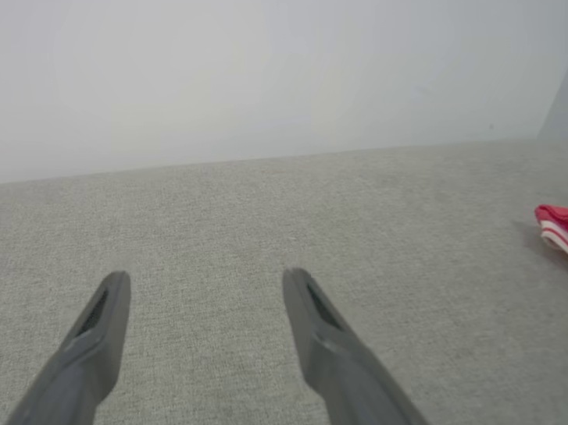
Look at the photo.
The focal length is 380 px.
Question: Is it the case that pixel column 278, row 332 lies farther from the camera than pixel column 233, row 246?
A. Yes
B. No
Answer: B.

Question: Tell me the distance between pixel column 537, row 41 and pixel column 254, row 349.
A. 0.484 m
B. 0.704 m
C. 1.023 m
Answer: B.

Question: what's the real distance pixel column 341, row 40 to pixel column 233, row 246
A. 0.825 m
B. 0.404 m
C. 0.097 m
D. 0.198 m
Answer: B.

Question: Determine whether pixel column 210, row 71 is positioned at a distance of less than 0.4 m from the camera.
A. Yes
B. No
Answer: B.

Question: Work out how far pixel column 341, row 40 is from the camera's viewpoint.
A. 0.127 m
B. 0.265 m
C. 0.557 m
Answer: C.

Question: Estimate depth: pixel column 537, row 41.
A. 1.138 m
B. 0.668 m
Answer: B.

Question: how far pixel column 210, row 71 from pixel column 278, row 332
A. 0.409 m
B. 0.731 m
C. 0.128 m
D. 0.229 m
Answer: A.

